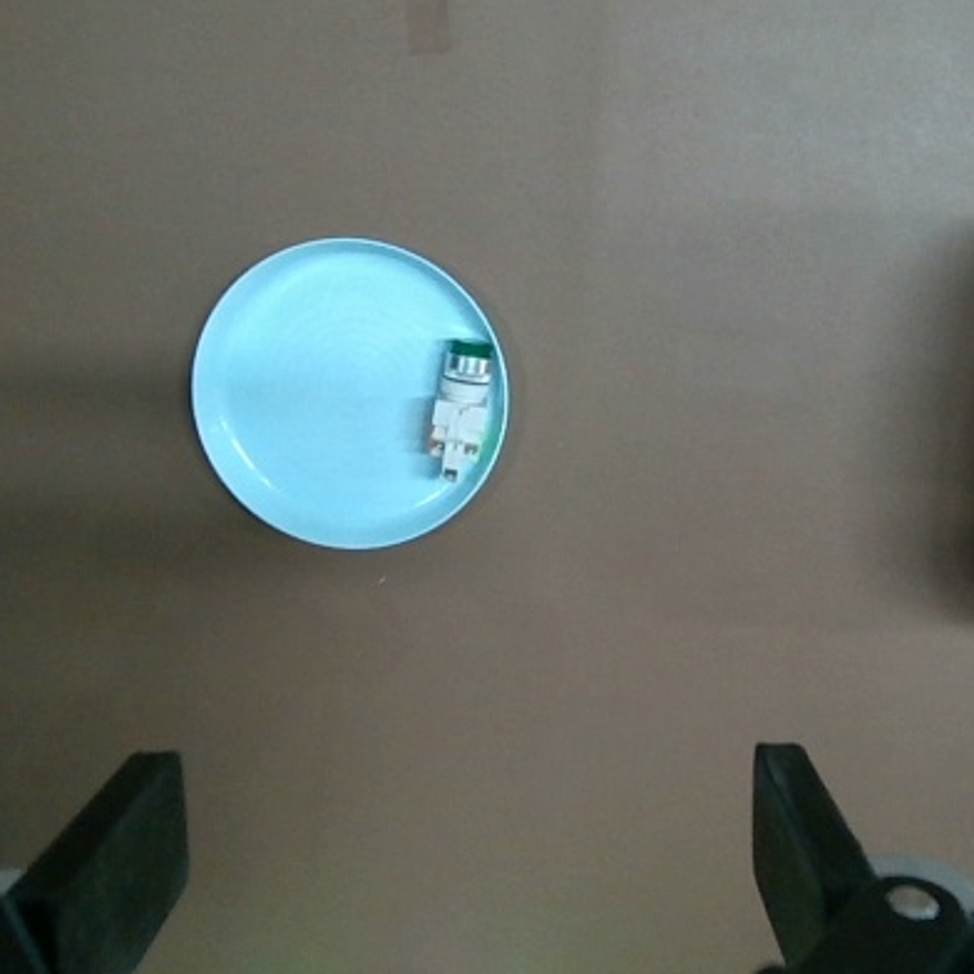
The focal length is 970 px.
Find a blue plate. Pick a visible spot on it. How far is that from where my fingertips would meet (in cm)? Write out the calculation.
Where the fingertips would meet: pixel (474, 769), depth ≈ 16.4 cm
Blue plate: pixel (319, 356), depth ≈ 57.2 cm
Forward = object depth - fingertip depth = 57.2 - 16.4 = 40.8 cm
Right of the fingertips ≈ -11.8 cm
Down from the fingertips ≈ -9.1 cm
Straight-line distance = √(forward² + right² + down²) = √(40.8² + (-11.8)² + (-9.1)²) = 43.4 cm
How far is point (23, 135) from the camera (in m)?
0.548
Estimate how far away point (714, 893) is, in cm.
64.5
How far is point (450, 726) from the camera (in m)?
0.621
